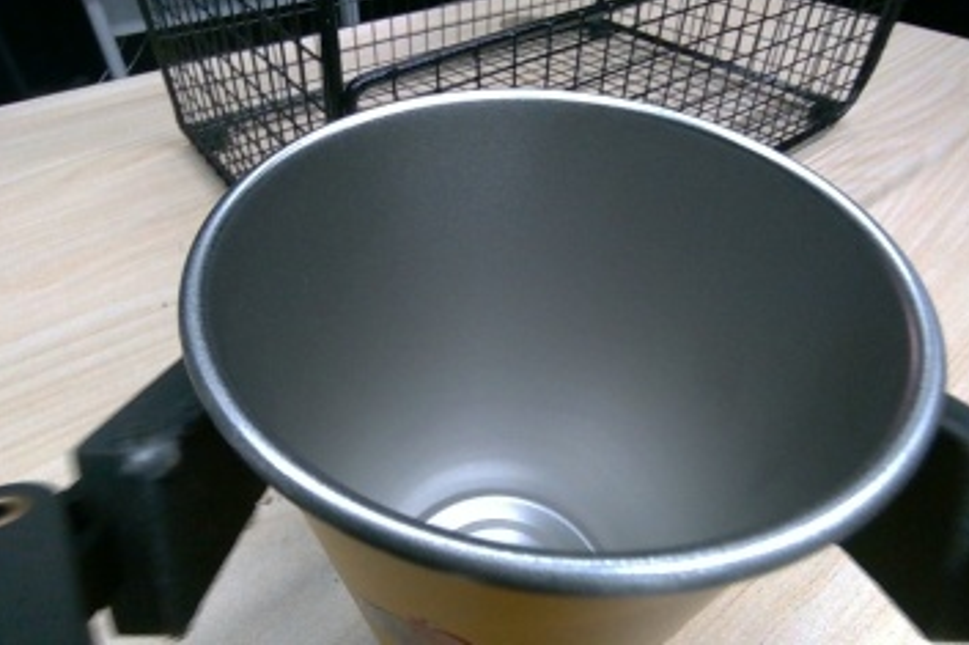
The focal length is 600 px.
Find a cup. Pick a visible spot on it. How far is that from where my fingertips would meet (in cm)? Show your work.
Where the fingertips would meet: pixel (520, 355), depth ≈ 11.4 cm
Cup: pixel (561, 358), depth ≈ 11.8 cm
Ahead = object depth − fingertip depth = 11.8 − 11.4 = 0.4 cm
Right of the fingertips ≈ 0.8 cm
Down from the fingertips ≈ 0.1 cm
Distance = √(ahead² + right² + down²) = √(0.4² + 0.8² + 0.1²) = 0.9 cm
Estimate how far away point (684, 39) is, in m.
0.460
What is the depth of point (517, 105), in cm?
9.2
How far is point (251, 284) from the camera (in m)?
0.075
